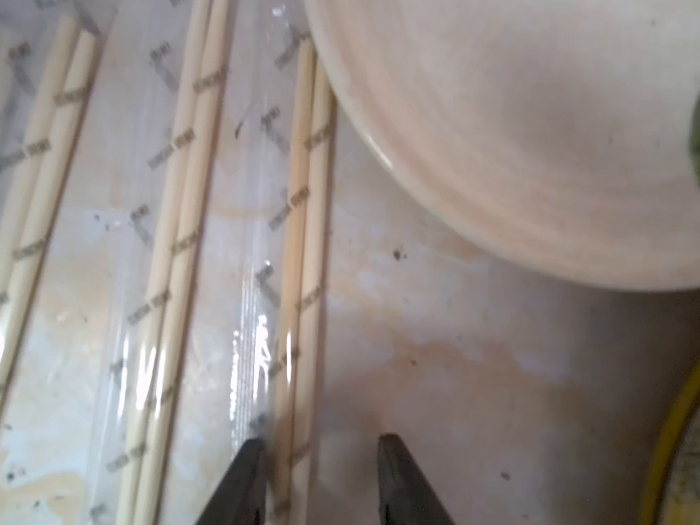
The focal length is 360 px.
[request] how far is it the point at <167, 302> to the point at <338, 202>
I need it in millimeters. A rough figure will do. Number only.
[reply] 53
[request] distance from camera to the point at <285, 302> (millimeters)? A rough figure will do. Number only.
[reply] 100
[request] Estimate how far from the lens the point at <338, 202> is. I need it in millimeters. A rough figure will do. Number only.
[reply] 100
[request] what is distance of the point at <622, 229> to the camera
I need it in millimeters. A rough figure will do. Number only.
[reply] 95
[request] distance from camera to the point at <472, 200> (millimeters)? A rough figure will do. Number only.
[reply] 89
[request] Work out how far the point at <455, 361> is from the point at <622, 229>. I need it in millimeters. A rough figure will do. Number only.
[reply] 51
